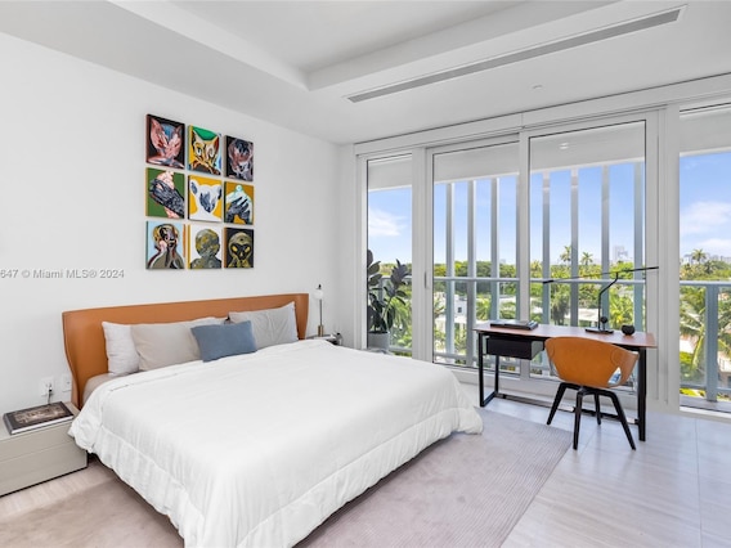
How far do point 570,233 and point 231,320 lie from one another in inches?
128

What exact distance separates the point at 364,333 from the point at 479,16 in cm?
349

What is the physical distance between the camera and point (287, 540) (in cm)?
168

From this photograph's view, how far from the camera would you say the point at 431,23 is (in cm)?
272

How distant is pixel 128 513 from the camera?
2.06m

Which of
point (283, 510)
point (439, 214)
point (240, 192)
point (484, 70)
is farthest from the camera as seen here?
point (439, 214)

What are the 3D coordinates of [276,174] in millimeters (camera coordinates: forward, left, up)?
(4302, 939, 1049)

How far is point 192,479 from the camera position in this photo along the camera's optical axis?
5.36ft

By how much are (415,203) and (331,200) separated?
1.06 metres

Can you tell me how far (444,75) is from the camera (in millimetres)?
3111

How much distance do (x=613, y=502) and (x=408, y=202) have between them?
3483 mm

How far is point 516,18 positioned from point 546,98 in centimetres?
122

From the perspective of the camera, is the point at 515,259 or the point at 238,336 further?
the point at 515,259

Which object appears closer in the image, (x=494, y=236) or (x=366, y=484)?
(x=366, y=484)

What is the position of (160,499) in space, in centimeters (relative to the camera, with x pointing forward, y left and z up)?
(179, 90, -99)

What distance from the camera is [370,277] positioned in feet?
16.7

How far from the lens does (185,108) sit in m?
3.51

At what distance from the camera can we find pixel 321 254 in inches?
191

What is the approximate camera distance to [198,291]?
3625mm

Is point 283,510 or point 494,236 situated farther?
point 494,236

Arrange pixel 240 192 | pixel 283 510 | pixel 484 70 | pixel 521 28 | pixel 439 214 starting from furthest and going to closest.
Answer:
pixel 439 214 > pixel 240 192 > pixel 484 70 > pixel 521 28 > pixel 283 510

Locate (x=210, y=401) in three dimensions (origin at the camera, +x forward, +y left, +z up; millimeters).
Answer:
(2197, 830, -686)

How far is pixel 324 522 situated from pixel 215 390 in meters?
0.95
